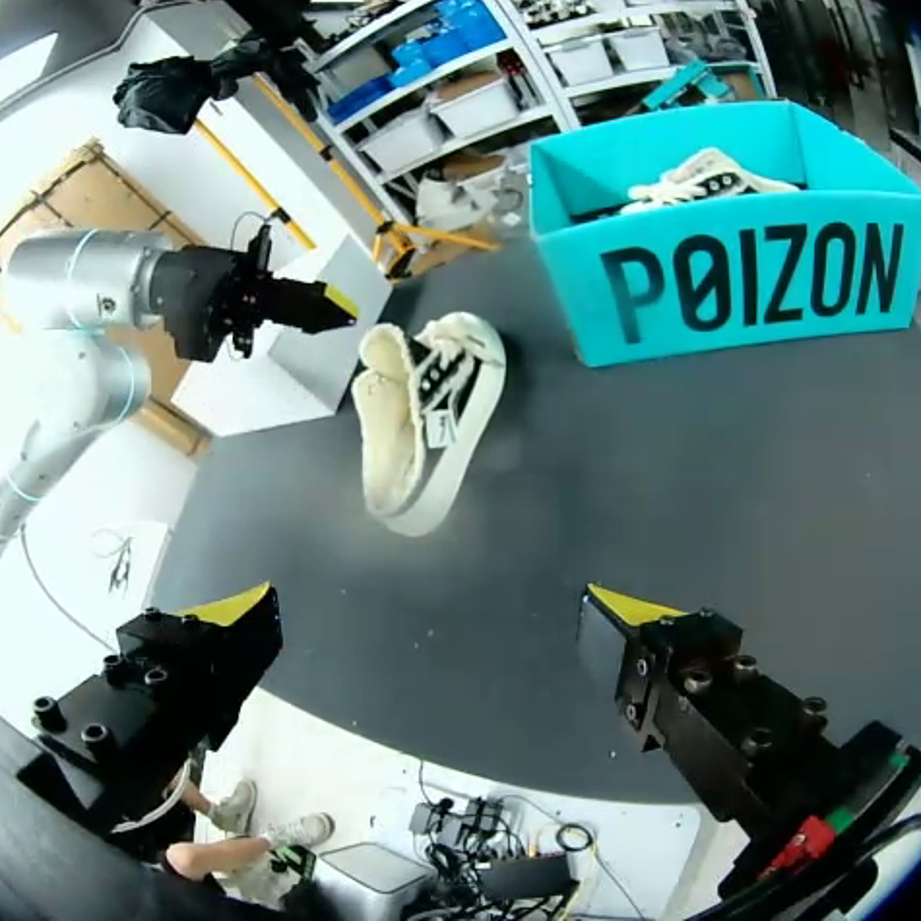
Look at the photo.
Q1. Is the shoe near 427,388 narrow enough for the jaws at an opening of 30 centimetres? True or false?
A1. true

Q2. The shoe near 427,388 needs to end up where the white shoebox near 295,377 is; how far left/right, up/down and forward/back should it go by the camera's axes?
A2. 18.0 centimetres left / 4.2 centimetres up / 15.4 centimetres forward

